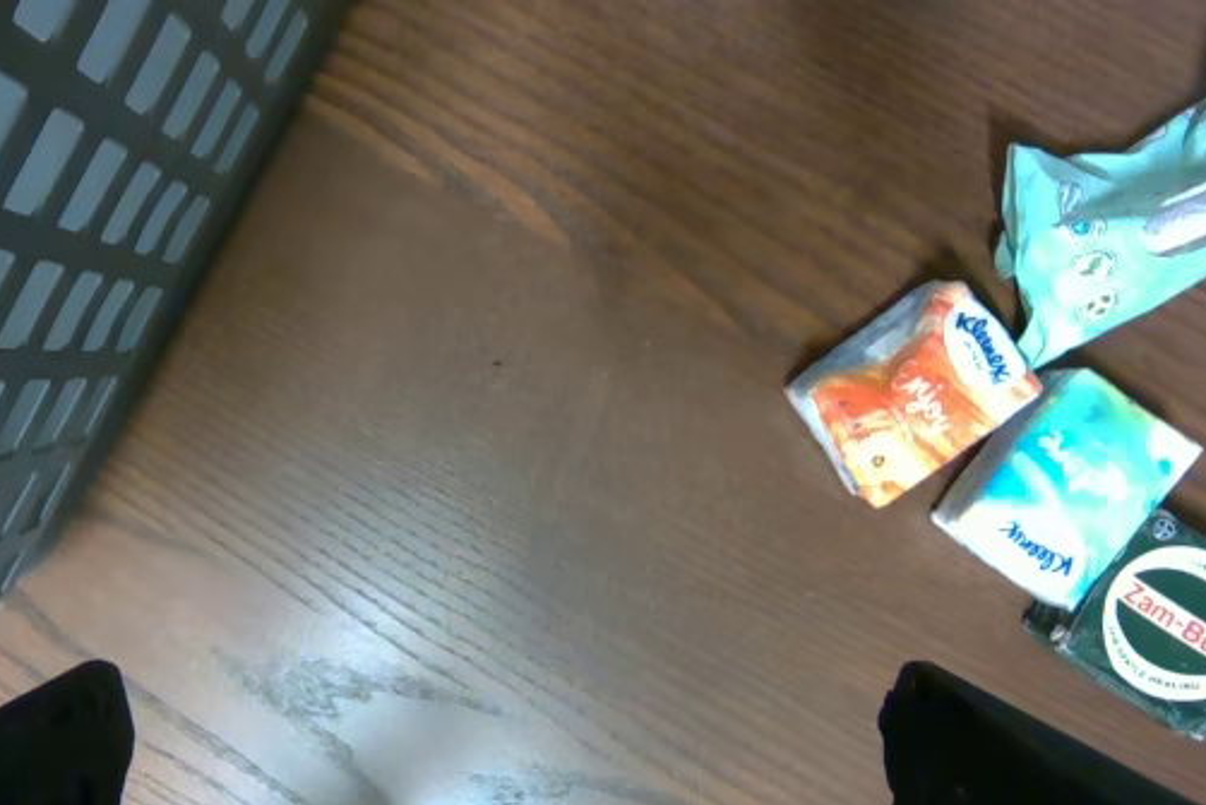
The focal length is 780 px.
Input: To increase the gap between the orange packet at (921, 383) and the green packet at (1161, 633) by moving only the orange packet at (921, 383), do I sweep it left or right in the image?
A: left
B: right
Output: A: left
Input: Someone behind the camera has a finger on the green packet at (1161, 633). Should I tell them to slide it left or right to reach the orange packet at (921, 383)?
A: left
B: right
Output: A: left
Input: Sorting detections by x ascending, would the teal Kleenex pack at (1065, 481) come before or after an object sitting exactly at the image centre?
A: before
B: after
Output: B: after
